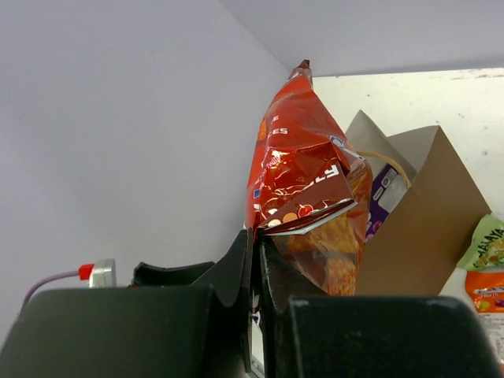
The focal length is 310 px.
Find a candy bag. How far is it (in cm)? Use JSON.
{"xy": [485, 252], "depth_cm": 44.0}
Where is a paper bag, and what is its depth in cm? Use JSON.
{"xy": [413, 252], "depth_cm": 36.6}
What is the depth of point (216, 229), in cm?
83.5
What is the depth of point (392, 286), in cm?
37.5
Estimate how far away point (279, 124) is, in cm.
14.7
